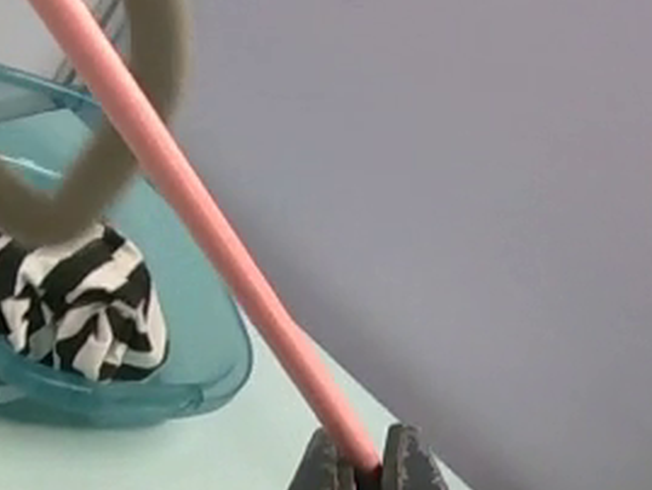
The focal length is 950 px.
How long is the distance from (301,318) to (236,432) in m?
0.259

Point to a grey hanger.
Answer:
(158, 10)

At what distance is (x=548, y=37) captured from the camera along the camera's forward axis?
903mm

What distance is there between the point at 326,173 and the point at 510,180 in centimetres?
19.7

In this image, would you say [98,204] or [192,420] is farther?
[192,420]

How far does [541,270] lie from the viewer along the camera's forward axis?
0.961 meters

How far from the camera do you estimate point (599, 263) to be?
3.072ft

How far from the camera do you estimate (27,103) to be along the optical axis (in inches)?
37.73

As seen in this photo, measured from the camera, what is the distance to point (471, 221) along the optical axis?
3.202ft

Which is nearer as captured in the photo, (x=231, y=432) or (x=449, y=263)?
(x=231, y=432)

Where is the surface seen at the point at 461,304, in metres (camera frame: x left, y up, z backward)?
(-0.145, -0.064, -1.002)

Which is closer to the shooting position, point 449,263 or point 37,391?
point 37,391

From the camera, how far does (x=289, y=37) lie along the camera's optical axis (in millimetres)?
998

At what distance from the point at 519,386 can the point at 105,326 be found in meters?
0.511

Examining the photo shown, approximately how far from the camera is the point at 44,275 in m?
0.640

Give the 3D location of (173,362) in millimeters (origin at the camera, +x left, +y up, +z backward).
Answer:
(127, -100, -798)

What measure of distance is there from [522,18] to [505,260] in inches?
9.40

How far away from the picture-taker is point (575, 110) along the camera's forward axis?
0.910 m
